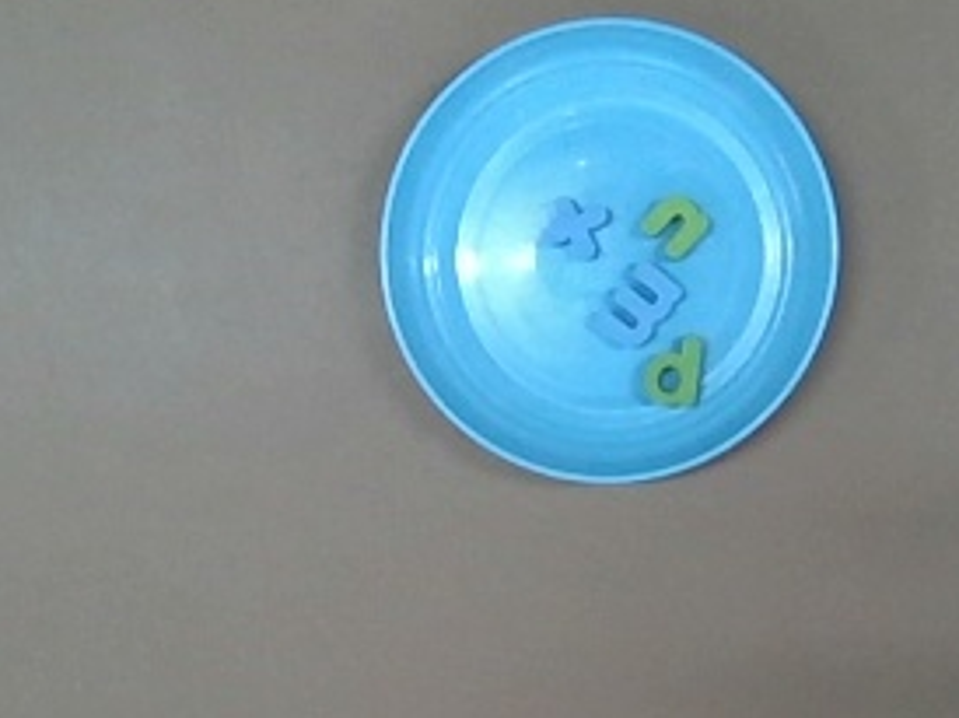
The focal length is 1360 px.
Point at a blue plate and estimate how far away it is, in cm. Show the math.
Pixel: (488, 334)
Edge pixels: (609, 19), (609, 485)
Apparent size = 485 − 19 = 466 px
Physical size ≈ 20.2 cm
Distance from the camera = focal length × physical size / apparent size = 1360 × 20.2 / 466 = 59.0 cm
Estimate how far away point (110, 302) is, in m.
0.626
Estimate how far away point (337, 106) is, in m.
0.611
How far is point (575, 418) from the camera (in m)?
0.615
